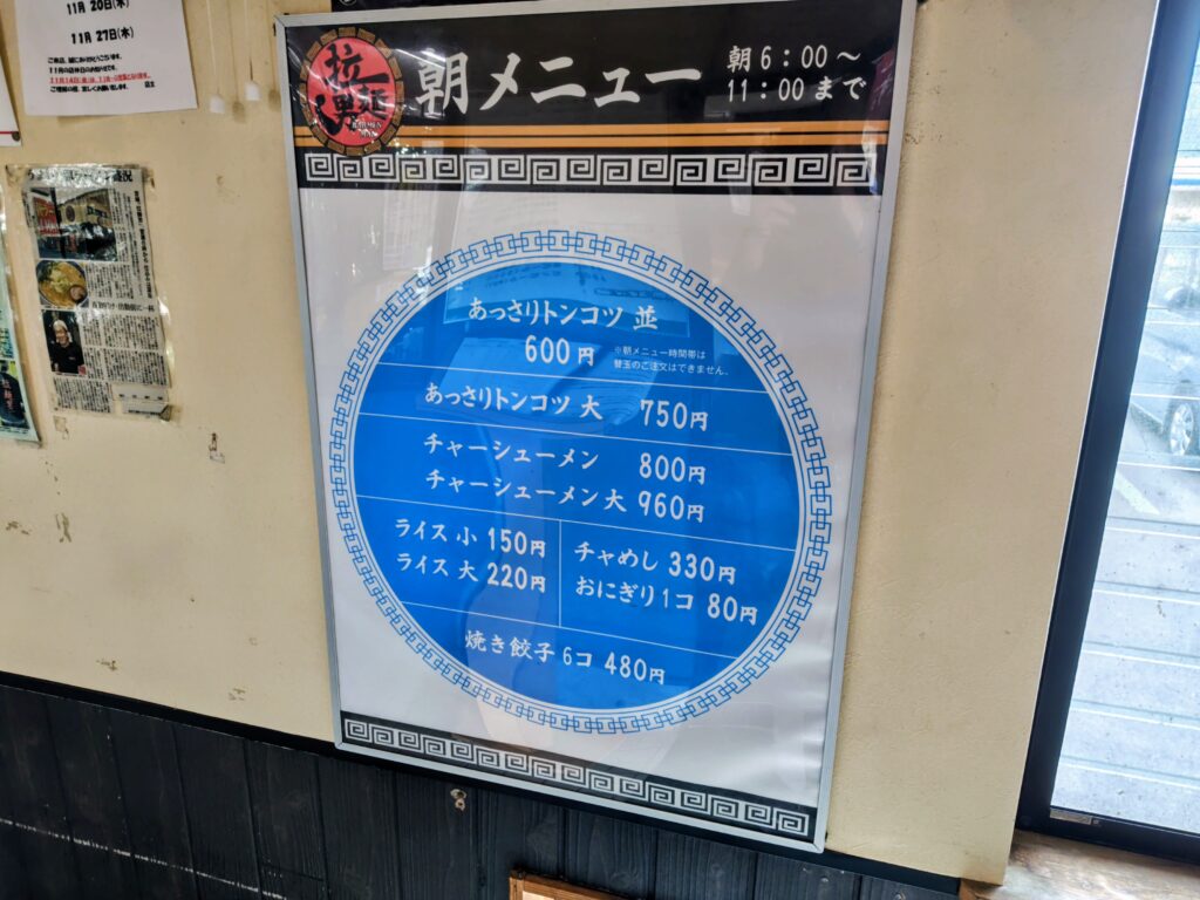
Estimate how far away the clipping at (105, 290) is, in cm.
96.1
